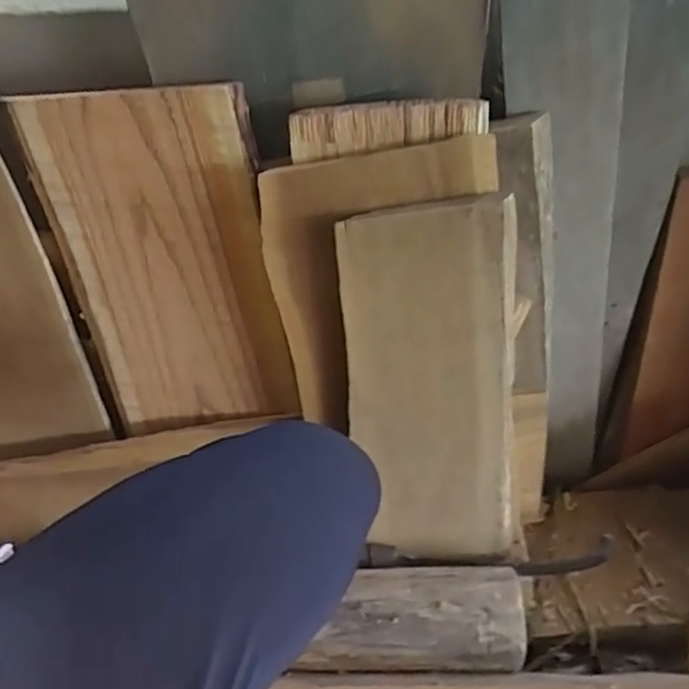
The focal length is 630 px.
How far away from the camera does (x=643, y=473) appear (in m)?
0.977

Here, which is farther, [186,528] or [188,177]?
[188,177]

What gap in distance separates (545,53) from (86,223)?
1.561 ft

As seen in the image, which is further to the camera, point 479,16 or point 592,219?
point 592,219

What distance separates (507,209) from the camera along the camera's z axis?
57.5 cm

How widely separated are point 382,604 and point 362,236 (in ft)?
1.389

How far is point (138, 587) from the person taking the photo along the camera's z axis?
0.411 meters

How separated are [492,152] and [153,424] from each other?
502 millimetres

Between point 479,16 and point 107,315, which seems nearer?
point 479,16

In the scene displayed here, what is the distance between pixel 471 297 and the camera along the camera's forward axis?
0.620 m

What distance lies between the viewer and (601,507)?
980 millimetres

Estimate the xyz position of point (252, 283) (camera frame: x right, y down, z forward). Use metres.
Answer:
(-0.097, -0.065, 0.675)

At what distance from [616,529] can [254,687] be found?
2.335 ft

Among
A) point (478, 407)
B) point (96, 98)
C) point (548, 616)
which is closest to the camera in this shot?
point (96, 98)

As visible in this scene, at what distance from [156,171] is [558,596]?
2.526 feet

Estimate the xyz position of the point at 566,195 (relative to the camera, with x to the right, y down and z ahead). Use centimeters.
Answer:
(24.5, -16.5, 70.2)

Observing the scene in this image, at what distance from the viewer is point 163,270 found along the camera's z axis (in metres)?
0.675

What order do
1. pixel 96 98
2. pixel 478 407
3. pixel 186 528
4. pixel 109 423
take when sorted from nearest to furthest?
1. pixel 186 528
2. pixel 96 98
3. pixel 478 407
4. pixel 109 423

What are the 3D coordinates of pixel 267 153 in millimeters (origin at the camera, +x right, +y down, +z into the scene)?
(-73, -182, 604)

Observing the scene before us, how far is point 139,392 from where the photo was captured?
30.22 inches

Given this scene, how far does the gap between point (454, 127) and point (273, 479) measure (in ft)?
1.157

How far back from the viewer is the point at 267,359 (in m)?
0.735

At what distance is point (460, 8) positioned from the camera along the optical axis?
58.9cm
